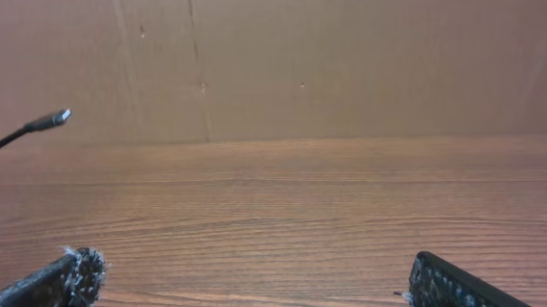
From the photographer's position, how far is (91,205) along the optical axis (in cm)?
45.4

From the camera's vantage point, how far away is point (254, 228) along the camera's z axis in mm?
392

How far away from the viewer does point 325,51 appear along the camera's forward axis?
1.851 ft

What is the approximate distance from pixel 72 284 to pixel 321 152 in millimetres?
520

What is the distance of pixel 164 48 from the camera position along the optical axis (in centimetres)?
57.4

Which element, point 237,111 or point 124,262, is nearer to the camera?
point 124,262

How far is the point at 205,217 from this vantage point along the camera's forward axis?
415mm

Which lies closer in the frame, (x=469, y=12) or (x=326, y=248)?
(x=326, y=248)

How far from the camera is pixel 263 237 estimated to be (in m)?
0.38

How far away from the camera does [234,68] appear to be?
0.58m

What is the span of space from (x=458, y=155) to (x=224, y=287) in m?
0.44

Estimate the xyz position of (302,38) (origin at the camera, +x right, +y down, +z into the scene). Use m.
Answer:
(0.052, -0.204, 0.556)

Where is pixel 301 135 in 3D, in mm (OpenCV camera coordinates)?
(57, -37, 637)

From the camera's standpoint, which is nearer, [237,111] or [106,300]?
[106,300]

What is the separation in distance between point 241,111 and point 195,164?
14.3 cm

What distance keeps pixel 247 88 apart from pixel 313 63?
13.1 centimetres

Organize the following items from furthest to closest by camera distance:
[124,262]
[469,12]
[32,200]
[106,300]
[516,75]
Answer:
[516,75], [469,12], [32,200], [124,262], [106,300]

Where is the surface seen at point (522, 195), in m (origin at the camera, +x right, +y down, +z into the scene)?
(0.331, 0.056, 0.427)

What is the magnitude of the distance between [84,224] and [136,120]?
282 mm

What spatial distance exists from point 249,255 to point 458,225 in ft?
0.82

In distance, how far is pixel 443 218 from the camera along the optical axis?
39.1cm

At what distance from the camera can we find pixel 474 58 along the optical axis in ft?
1.83

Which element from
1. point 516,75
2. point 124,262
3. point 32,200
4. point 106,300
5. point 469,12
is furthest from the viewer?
point 516,75
